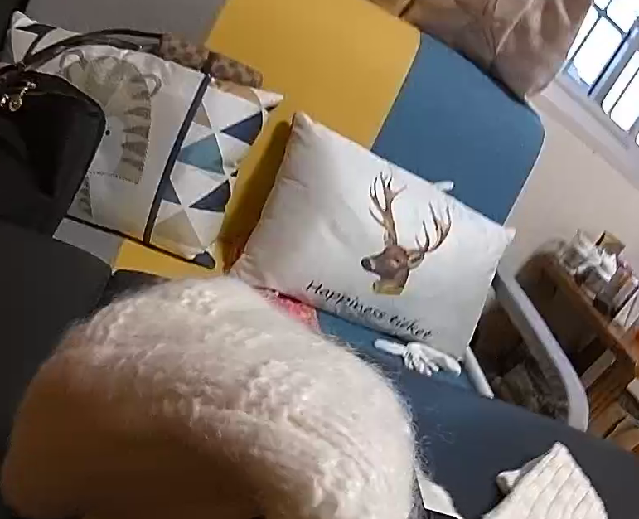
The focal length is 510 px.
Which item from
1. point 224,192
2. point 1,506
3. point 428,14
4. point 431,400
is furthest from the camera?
point 428,14

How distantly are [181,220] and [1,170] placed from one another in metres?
0.309

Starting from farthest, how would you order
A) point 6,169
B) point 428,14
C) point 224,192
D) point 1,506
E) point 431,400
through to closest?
point 428,14 > point 224,192 > point 6,169 > point 431,400 > point 1,506

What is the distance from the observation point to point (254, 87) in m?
0.819

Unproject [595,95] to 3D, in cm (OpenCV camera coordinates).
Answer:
(82.1, -53.2, 132.7)

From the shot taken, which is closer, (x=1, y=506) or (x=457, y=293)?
(x=1, y=506)

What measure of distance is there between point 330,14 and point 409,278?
0.525 metres

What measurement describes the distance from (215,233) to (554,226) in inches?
39.96

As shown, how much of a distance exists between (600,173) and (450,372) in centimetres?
84.3

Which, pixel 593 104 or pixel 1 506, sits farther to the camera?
pixel 593 104

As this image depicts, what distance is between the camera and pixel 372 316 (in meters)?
0.929

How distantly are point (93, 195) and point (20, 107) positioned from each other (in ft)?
0.644

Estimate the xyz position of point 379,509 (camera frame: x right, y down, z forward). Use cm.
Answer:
(1.0, 4.2, 7.8)

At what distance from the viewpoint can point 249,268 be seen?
34.56 inches

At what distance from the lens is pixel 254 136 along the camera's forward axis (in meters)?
0.827

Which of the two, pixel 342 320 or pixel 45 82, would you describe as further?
pixel 342 320

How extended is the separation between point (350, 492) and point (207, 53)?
2.774ft

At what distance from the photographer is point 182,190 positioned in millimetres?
792

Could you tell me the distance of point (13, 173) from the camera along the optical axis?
625 millimetres

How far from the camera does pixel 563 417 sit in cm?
74.7

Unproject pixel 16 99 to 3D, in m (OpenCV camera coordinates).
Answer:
(-0.451, -0.258, 0.637)

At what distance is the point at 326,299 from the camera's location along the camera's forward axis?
90.1 centimetres

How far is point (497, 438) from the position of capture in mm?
532
